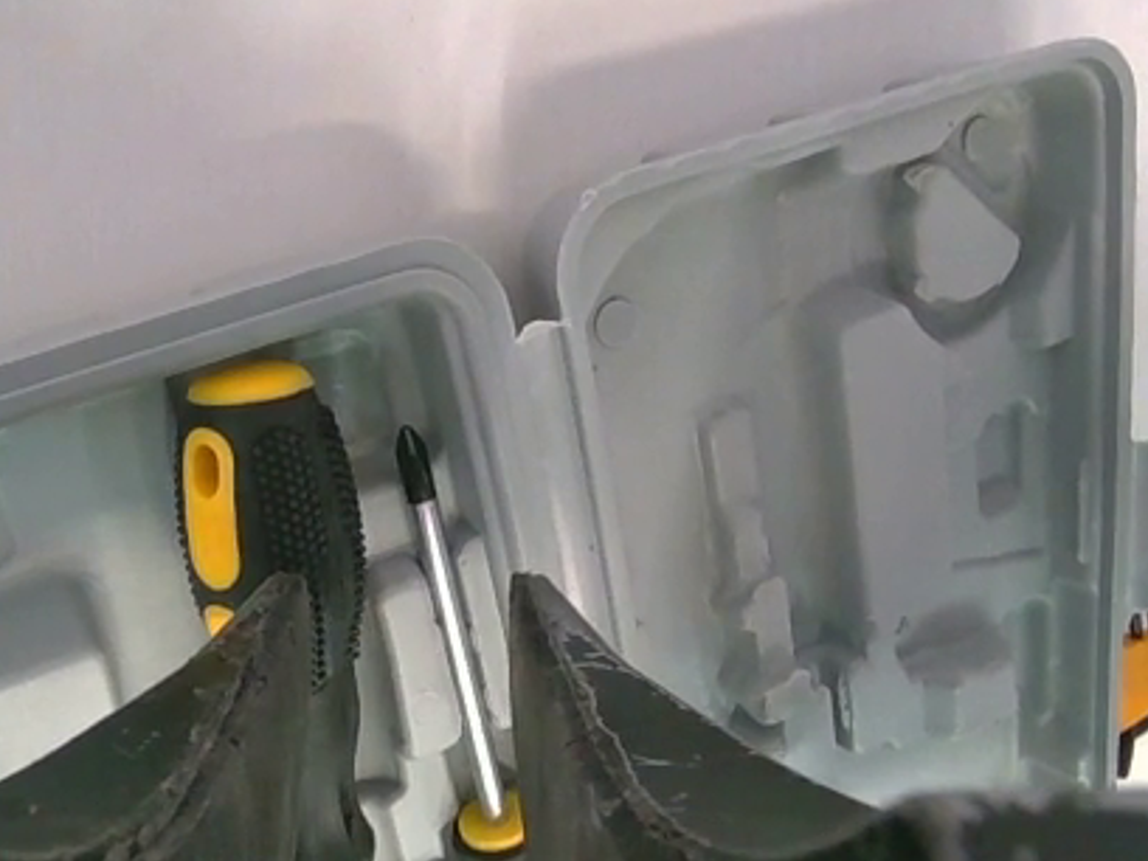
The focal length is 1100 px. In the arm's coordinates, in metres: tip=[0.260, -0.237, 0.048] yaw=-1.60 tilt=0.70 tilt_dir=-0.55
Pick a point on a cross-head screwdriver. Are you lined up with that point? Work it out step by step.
Cross-head screwdriver: pixel (454, 637)
Going straight down, the gripper lands at: (367, 567)
Error right in the image ≈ 0.017 m
Error up in the image ≈ -0.018 m
Image right, in the arm's axes = (cos(yaw), sin(yaw)) = (cos(-1.60), sin(-1.60)) = (-0.029, -1.000)
Image up, in the arm's axes = (-sin(yaw), cos(yaw)) = (1.000, -0.029)
Move = error right × image right + error up × image up = 0.017 × (-0.029, -1.000) + (-0.018) × (1.000, -0.029) = (-0.018, -0.016) m
New position = tip + move = (0.260, -0.237) + (-0.018, -0.016) = (0.242, -0.253) m
Length of the move = √((-0.018)² + (-0.016)²) = 0.024 m
Lined up (within 0.02 m)? 0.024 ≥ 0.02, so no
